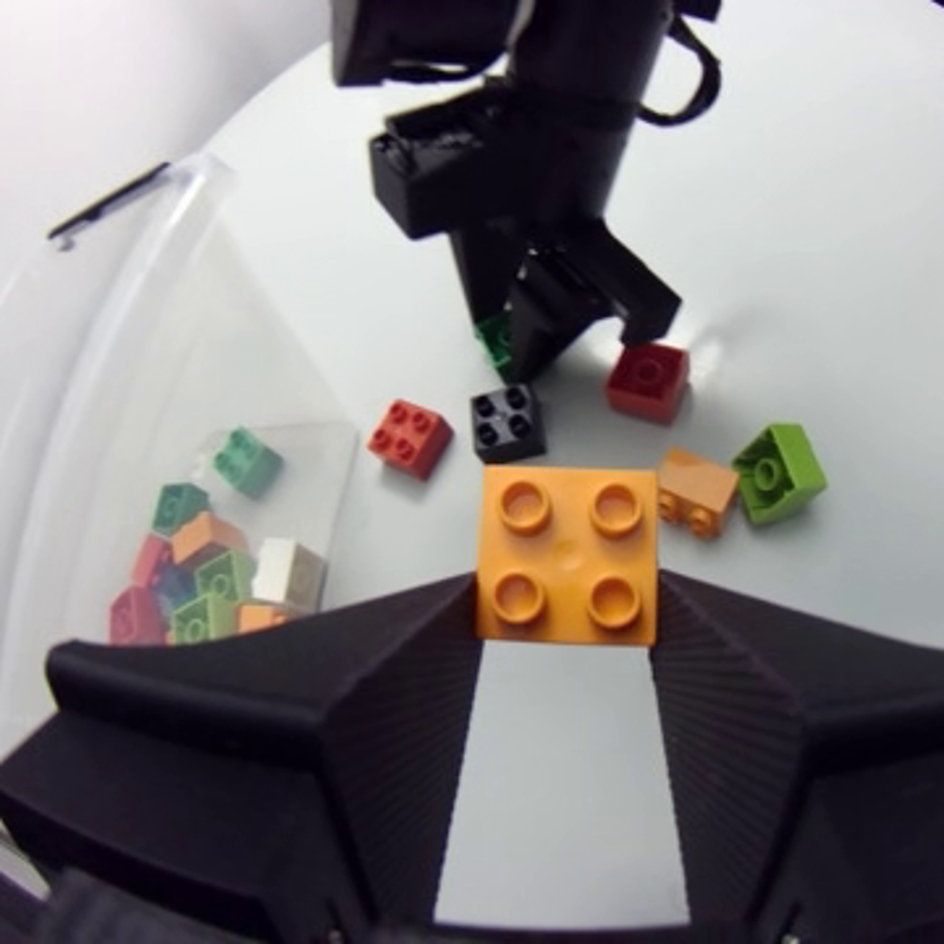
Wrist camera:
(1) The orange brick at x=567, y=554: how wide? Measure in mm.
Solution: It measures about 29 millimetres.
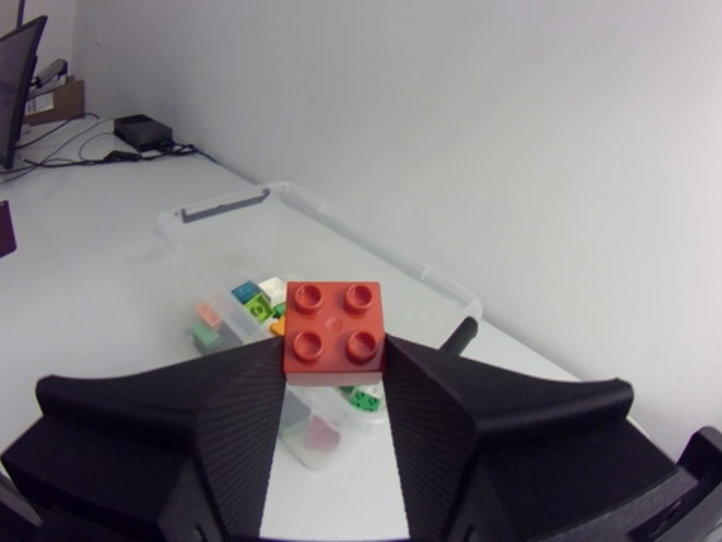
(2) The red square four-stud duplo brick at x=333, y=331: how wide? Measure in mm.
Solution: It measures about 30 millimetres.
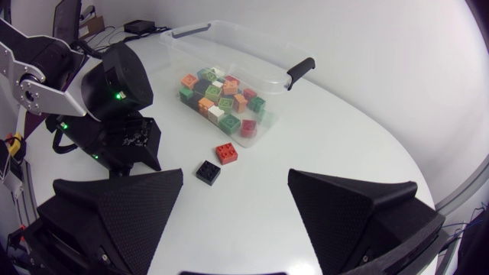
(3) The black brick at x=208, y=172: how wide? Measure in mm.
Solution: It measures about 34 millimetres.
